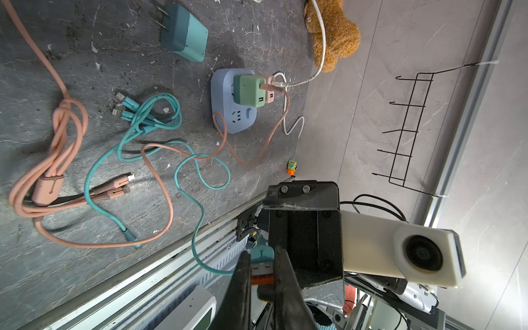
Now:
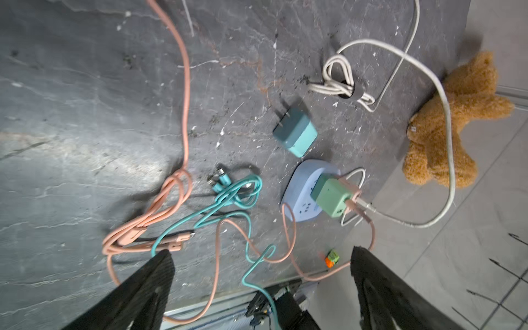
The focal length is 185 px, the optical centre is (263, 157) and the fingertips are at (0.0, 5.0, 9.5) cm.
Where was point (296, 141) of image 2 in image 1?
[186, 39]
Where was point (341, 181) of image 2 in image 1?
[254, 75]
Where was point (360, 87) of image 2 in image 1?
out of view
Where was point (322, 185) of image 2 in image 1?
[238, 85]
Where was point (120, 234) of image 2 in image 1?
[26, 187]
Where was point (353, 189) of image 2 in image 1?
[265, 76]
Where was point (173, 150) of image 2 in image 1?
[38, 81]
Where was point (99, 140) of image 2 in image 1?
out of view
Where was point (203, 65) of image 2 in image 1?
out of view
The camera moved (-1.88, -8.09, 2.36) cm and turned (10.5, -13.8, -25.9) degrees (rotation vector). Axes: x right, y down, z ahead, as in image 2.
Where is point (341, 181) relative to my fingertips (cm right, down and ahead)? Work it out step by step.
Match in image 1: (254, 75)
Lens distortion: small, but non-square pixels can throw off triangulation
Depth by eye: about 27.7 cm
Right of the camera: about 11.8 cm
Down from the camera: about 3.3 cm
Offset = (right, down, depth) - fingertips = (11.8, 3.3, 27.7) - (0.0, 5.0, 9.5) = (11.8, -1.7, 18.2) cm
Would the fingertips close on that exact spot? no
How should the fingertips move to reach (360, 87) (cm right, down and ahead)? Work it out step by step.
Match in image 1: out of view, so can't triangulate
Depth by eye: about 24.6 cm
Right of the camera: about 13.0 cm
Down from the camera: about -8.8 cm
Offset = (right, down, depth) - fingertips = (13.0, -8.8, 24.6) - (0.0, 5.0, 9.5) = (13.0, -13.8, 15.1) cm
Would the fingertips close on that exact spot? no
